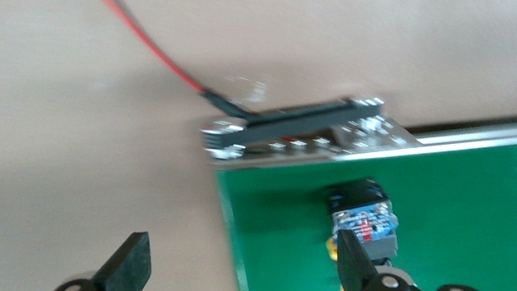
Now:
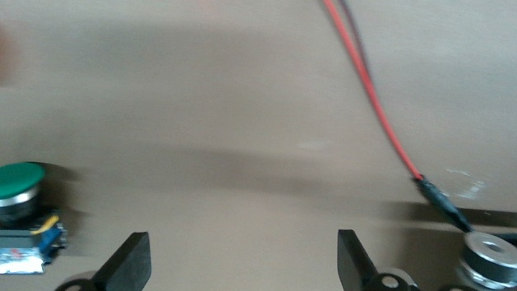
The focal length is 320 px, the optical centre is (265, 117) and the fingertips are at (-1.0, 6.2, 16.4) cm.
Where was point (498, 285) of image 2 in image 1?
[227, 153]
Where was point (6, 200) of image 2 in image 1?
out of view
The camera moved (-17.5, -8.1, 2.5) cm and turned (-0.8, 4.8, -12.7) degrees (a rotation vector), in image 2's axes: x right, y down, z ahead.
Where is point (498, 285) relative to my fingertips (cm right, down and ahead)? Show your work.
In image 1: (227, 153)
Lens distortion: small
Corrected for the turn = (227, 153) rotated by (0.8, -4.8, 12.7) degrees = (193, 137)
Shift in x = 193 - 498 = -305 px
Pixels from centre = 193 - 265 = -72 px
Depth = (focal length · move right - pixels from centre · move ahead) / shift = (320 · (-17.5) - (-72) · 2.5) / (-305) = (-5600 - (-180)) / (-305) = -5420 / (-305) = 17.8 cm
Right of the camera = (x - centre x) · depth / focal length = (498 - 265) · 17.8 / 320 = 13.0 cm
Down from the camera = (y - centre y) · depth / focal length = (285 - 117) · 17.8 / 320 = 9.3 cm
Offset = (right, down, depth) - fingertips = (13.0, 9.3, 17.8) - (-1.0, 6.2, 16.4) = (14.0, 3.1, 1.4) cm
Would the fingertips close on that exact spot? no
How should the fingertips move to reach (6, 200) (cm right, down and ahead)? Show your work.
In image 1: out of view, so can't triangulate
Depth by eye ≈ 21.5 cm
Right of the camera ≈ -17.6 cm
Down from the camera ≈ 5.7 cm
Offset = (right, down, depth) - fingertips = (-17.6, 5.7, 21.5) - (-1.0, 6.2, 16.4) = (-16.6, -0.5, 5.1) cm
Would the fingertips close on that exact spot? no
